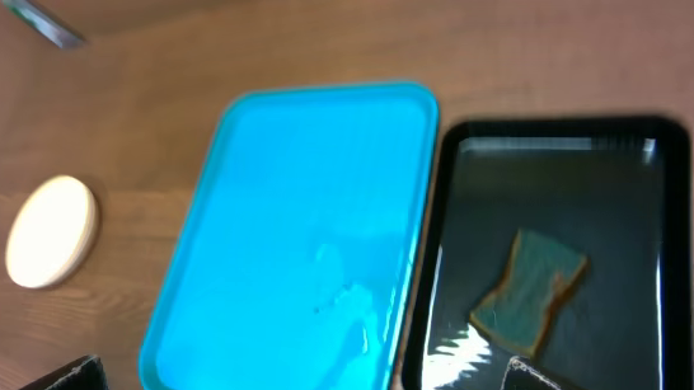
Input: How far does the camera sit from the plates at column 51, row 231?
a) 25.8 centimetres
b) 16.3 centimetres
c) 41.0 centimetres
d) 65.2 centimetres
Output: d
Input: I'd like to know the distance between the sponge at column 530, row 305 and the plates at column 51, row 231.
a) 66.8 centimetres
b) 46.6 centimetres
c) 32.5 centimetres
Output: a
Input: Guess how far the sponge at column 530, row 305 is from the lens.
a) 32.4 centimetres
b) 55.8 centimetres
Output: a
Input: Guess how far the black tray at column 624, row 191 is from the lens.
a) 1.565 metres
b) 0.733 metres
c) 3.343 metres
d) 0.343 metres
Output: d
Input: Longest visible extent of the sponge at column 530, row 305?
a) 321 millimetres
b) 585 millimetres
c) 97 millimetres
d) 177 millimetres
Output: c
